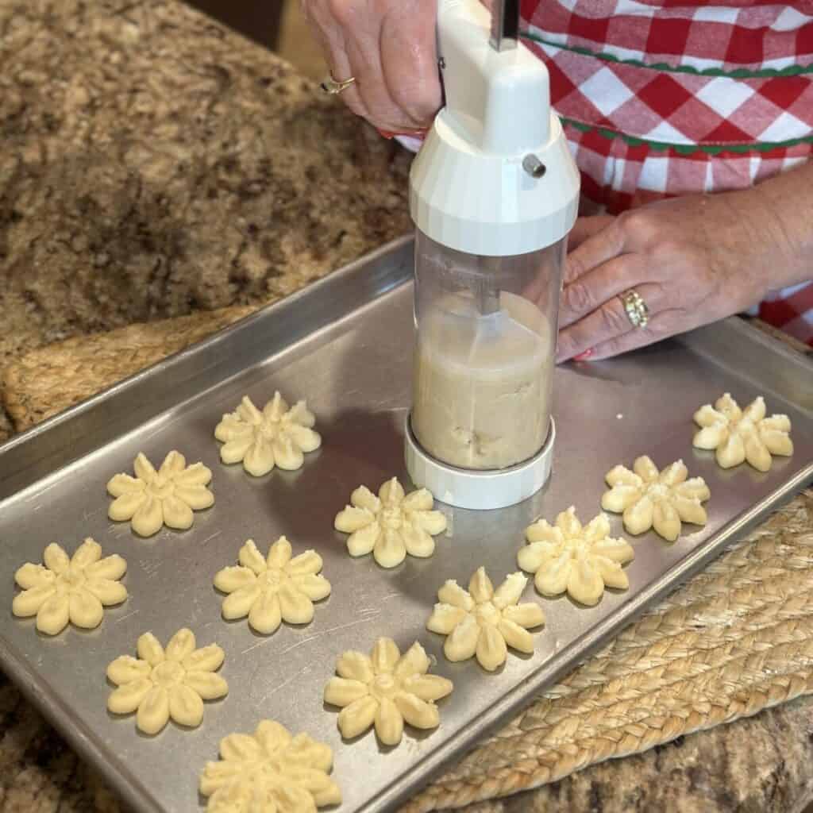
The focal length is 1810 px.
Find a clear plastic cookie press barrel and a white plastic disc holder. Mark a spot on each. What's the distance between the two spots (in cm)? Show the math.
Clear plastic cookie press barrel: pixel (483, 352), depth ≈ 72.9 cm
White plastic disc holder: pixel (478, 480), depth ≈ 75.7 cm
Gap across the image ≈ 5.3 cm
Depth gap = 75.7 − 72.9 = 2.8 cm
Straight-line distance = √(gap across the image² + depth gap²) = √(5.3² + 2.8²) = 6.0 cm
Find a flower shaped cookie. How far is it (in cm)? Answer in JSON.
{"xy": [386, 691], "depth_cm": 68.6}
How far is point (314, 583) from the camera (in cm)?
72.6
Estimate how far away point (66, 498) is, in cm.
77.1
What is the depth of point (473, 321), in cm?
73.5
